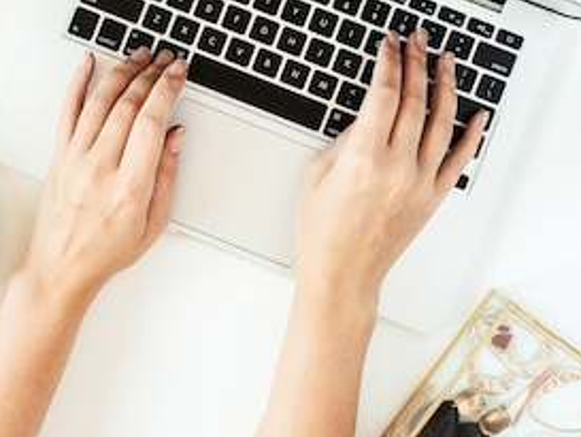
<question>what is distance of the keyboard key at (256, 92) to the camera
(Unit: cm) Tell me briefly.</question>
<answer>100.6 cm from the camera.</answer>
<question>what is distance of the laptop to the camera
(Unit: cm) Tell me briefly.</question>
<answer>100.1 cm from the camera.</answer>
<question>what is distance of the laptop keyboard to the camera
(Unit: cm) Tell me briefly.</question>
<answer>99.9 cm from the camera.</answer>
<question>what is distance of pixel (22, 9) to the camera
(Unit: cm) Tell me briefly.</question>
<answer>103.0 cm from the camera.</answer>
<question>what is distance of pixel (273, 62) to the camera
(Unit: cm) Tell me briefly.</question>
<answer>100.3 cm from the camera.</answer>
